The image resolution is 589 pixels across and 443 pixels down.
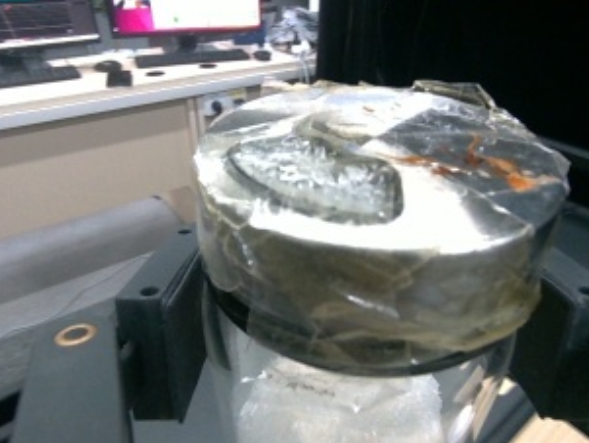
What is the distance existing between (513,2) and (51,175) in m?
1.40

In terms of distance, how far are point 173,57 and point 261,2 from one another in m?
0.47

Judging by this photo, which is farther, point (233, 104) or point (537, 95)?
point (233, 104)

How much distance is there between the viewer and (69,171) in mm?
1399

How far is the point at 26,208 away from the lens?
1.38 metres

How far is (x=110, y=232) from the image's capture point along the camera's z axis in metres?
1.99

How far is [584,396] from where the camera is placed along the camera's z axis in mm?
81

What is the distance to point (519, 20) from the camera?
0.97m

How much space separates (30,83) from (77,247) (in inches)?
28.65

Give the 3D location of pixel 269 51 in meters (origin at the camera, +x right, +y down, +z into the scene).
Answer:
(-0.106, -0.715, 1.789)

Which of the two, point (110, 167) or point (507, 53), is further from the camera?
point (110, 167)

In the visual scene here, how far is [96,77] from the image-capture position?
1.52 m

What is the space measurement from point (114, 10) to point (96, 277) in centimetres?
103.7

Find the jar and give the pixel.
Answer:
[376,275]

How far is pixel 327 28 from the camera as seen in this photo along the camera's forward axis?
1146 mm

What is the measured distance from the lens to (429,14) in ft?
3.69

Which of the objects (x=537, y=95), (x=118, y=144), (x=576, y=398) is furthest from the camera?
(x=118, y=144)

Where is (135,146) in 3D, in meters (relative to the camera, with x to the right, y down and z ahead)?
(-0.552, -0.263, 1.501)
